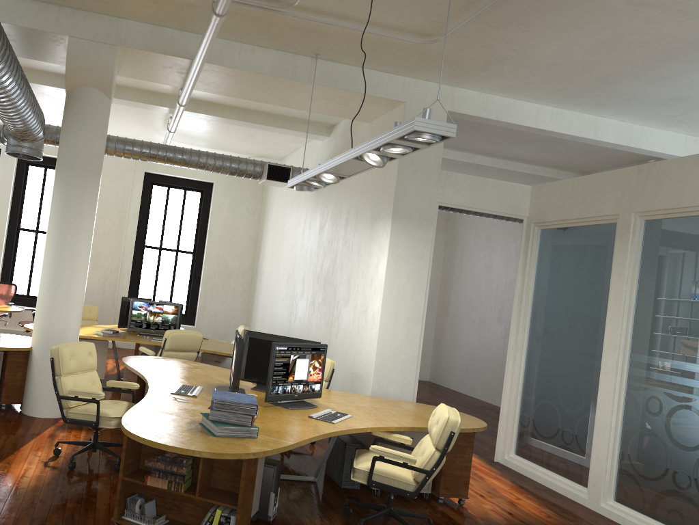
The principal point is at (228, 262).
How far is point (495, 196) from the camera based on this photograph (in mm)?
7392

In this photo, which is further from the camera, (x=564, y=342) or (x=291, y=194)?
(x=291, y=194)

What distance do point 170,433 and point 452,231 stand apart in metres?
12.3

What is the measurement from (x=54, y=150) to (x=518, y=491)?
1078cm

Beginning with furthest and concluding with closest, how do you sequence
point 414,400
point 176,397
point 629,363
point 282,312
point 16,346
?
point 282,312 → point 414,400 → point 16,346 → point 629,363 → point 176,397

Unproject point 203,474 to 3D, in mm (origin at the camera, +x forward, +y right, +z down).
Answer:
(3894, -164, 1363)

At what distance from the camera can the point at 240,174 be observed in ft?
32.0

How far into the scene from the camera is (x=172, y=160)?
9507 millimetres

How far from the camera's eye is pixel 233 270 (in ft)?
45.4

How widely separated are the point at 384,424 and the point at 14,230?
10253mm

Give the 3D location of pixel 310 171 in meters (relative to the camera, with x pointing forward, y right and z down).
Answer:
(6.03, 0.81, -0.90)

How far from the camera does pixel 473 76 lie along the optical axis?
693 cm

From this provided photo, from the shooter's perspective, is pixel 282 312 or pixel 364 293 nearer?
pixel 364 293

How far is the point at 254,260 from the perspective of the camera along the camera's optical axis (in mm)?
13917

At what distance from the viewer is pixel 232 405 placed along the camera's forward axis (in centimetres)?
404

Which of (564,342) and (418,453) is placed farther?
(564,342)

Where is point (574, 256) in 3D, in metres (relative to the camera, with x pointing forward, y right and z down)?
(6.74, 3.85, -0.07)

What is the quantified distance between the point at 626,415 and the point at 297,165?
276 inches

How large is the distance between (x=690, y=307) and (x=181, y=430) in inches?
181

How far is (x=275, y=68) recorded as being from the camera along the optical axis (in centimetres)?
690

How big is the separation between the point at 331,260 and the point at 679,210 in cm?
435

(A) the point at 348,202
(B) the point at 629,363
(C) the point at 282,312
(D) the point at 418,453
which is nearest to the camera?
(D) the point at 418,453

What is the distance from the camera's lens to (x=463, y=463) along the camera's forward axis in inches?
217
